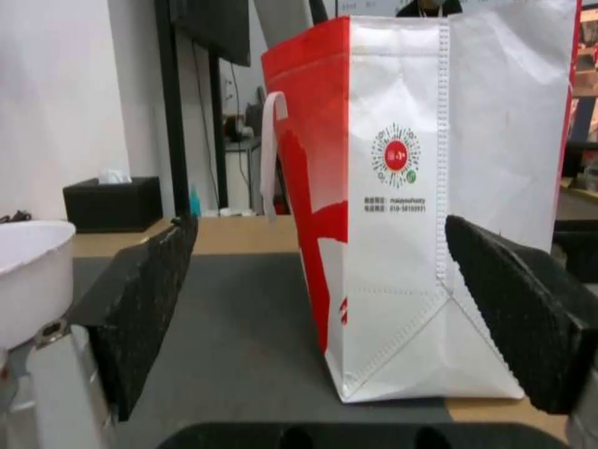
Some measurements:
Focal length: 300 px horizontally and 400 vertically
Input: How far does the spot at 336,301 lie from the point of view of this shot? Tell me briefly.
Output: 0.318m or so.
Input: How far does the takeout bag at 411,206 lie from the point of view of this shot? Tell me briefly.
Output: 0.290m or so.
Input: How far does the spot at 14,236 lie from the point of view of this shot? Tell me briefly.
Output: 0.526m or so.
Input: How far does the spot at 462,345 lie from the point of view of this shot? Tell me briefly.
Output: 0.308m or so.
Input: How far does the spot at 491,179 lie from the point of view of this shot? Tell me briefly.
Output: 0.281m or so.
